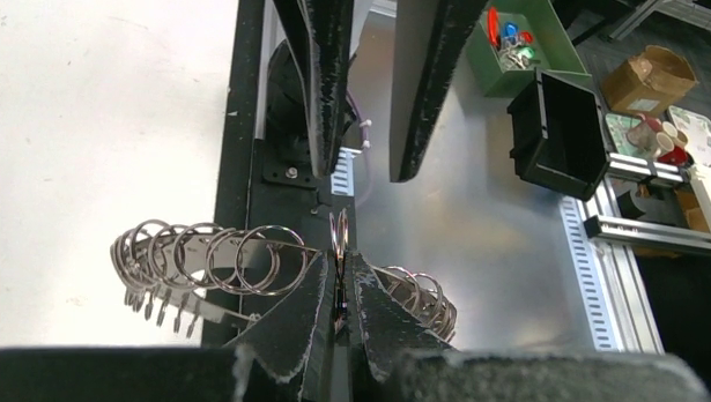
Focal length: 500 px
[request] What's the camera depth reading for the metal plate at (479, 230) (cm)? Tell me briefly.
[reply] Approximately 68.0 cm.
[request] depth of the black bin at (563, 129)
(Unit: cm) Tell me briefly.
[reply] That's 81.9 cm.
[request] what is distance of the spot at pixel (146, 41) to the camera
(Unit: cm) Tell me briefly.
[reply] 61.2 cm, roughly.
[request] How far would I have to move to get from the metal plate at (479, 230) to the spot at pixel (149, 74) in a straight line (cm)? Tell me briefly.
[reply] 46.3 cm
[request] distance camera the spot at pixel (149, 74)
(Unit: cm) Tell me briefly.
[reply] Its depth is about 59.2 cm.
[request] From the camera's viewpoint, is the spot at pixel (83, 46) closer in than the spot at pixel (271, 42)? (yes/no)
[reply] Yes
[request] What's the distance from my viewpoint to the spot at pixel (204, 151) (cm)? Tell me briefly.
[reply] It's roughly 57.4 cm from the lens.
[request] From where the camera stands, is the spot at pixel (42, 298) or the spot at pixel (343, 52) closer? Tell me briefly.
[reply] the spot at pixel (343, 52)
